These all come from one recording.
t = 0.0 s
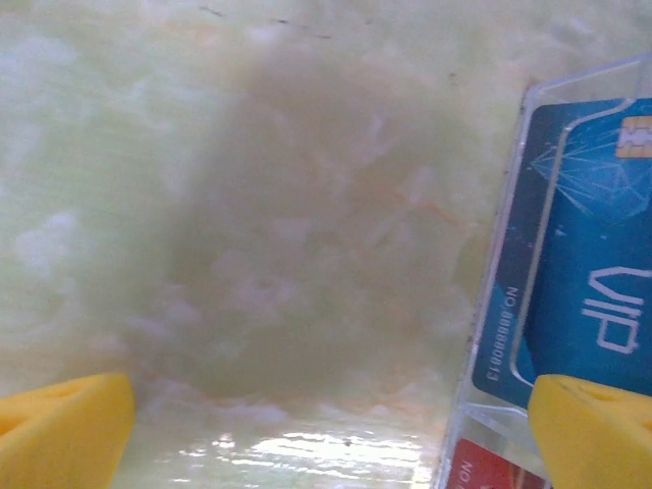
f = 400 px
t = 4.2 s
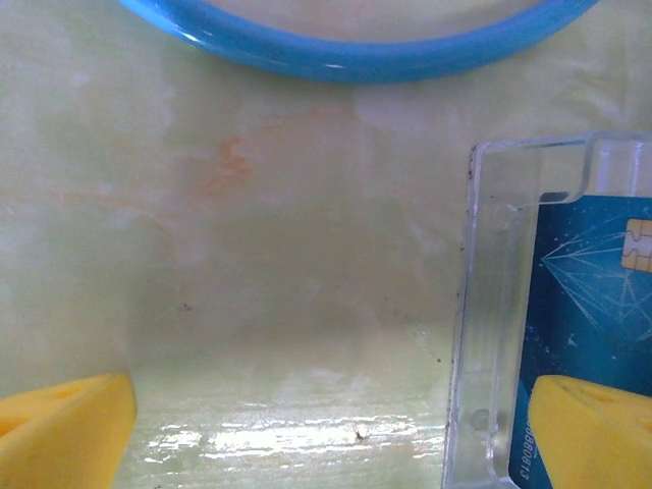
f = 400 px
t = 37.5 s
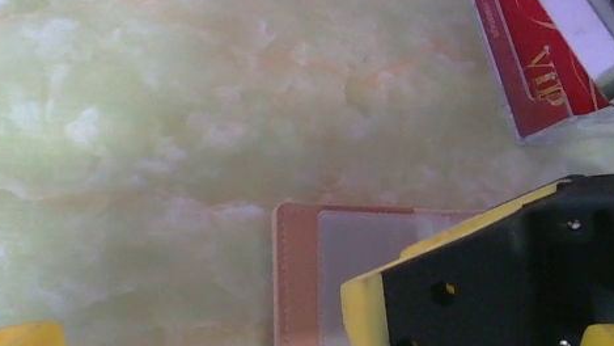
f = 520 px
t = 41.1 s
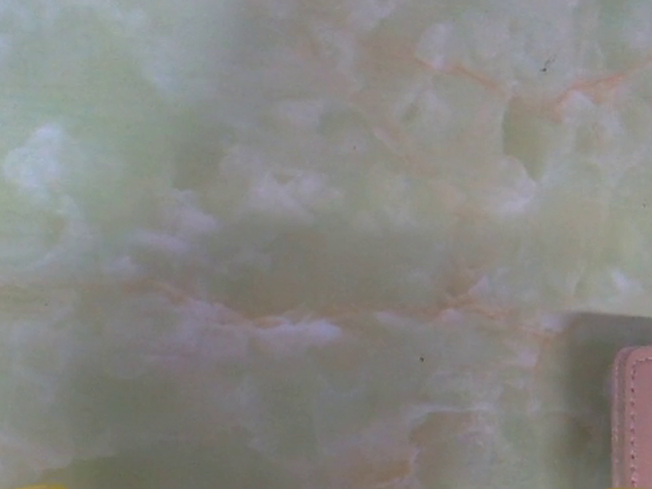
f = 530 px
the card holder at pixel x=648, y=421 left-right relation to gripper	Right
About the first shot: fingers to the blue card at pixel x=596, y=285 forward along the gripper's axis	1 centimetre
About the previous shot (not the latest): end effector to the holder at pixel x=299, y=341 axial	6 centimetres
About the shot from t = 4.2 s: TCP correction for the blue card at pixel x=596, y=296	Right by 6 centimetres, then up by 2 centimetres
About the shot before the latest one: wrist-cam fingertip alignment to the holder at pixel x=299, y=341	Left by 1 centimetre, then down by 7 centimetres
